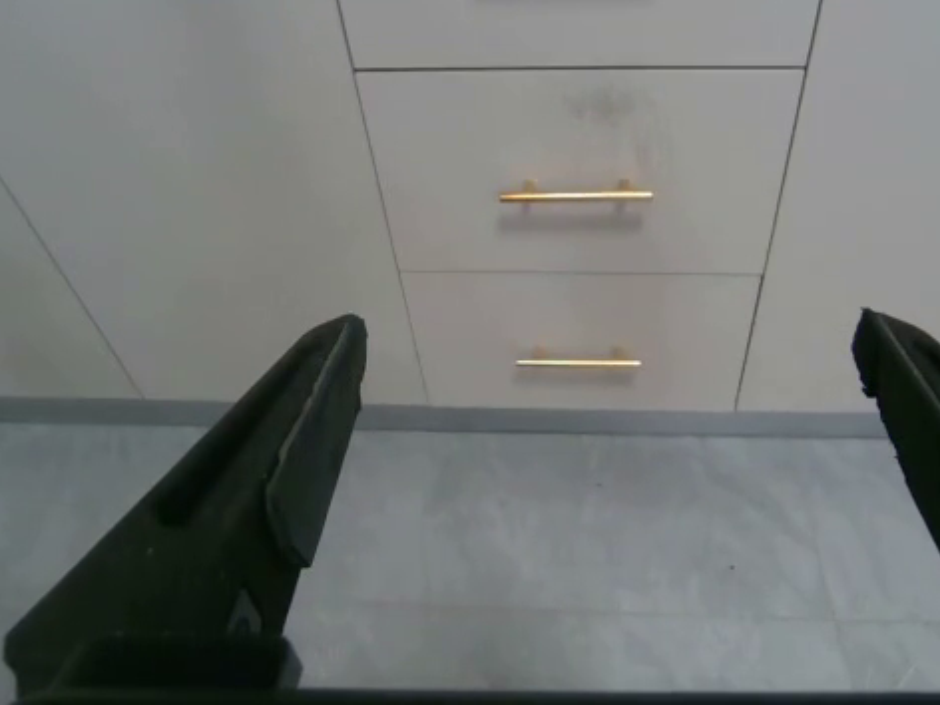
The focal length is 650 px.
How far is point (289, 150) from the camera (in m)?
0.656
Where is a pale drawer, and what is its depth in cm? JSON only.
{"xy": [486, 317], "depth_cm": 80.0}
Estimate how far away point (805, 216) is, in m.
0.690
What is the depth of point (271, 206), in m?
0.703
